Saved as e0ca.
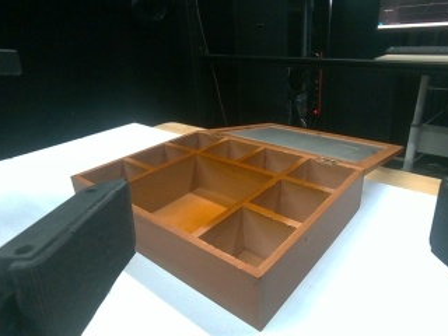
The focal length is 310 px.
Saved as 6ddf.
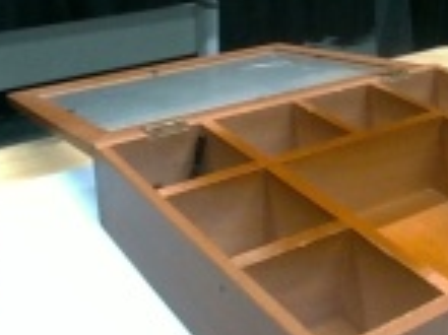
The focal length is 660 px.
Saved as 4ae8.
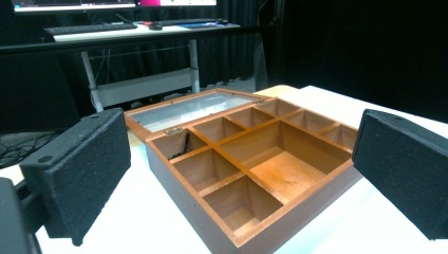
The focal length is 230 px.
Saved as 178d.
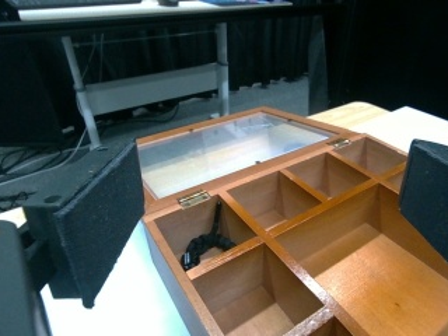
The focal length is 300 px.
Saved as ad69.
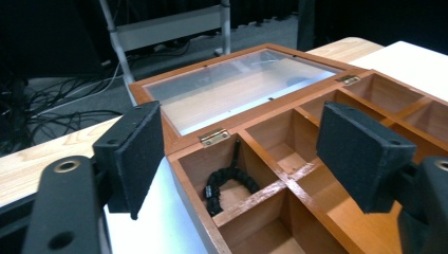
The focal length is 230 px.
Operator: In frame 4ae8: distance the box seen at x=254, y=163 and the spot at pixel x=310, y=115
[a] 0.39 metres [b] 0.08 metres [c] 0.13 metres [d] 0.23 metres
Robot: c
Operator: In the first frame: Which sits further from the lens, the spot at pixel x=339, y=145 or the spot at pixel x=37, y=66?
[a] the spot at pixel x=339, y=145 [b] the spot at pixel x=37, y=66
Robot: b
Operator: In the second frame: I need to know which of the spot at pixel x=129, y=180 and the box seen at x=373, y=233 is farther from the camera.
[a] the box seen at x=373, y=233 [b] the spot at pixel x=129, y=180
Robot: b
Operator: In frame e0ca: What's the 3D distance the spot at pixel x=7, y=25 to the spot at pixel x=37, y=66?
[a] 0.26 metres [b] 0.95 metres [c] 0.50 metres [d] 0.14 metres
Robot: d
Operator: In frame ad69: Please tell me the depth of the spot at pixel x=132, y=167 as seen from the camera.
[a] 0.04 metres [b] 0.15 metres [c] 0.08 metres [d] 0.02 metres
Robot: c
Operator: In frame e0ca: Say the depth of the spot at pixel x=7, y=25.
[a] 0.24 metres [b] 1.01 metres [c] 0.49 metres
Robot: b
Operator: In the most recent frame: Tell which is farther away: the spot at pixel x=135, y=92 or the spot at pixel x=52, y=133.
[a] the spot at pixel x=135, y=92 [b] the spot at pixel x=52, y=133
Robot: b
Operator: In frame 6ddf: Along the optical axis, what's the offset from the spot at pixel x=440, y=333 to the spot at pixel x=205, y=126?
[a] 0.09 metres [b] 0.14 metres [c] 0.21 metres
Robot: b
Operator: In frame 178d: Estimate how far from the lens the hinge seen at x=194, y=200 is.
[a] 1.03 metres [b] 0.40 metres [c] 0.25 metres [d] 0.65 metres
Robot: c
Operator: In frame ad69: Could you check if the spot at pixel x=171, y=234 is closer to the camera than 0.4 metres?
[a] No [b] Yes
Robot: b
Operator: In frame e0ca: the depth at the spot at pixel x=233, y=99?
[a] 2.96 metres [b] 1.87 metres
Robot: b
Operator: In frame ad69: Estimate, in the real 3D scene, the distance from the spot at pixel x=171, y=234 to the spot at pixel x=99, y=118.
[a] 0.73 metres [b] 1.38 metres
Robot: b
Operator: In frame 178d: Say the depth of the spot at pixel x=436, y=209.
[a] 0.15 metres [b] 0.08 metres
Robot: b
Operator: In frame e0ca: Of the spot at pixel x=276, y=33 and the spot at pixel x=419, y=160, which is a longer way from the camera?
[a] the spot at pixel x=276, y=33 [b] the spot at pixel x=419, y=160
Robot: b
